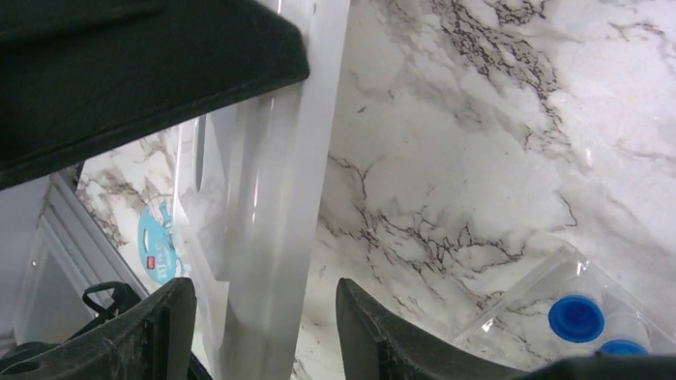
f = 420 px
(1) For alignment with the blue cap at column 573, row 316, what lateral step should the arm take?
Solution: 3.6 in to the right
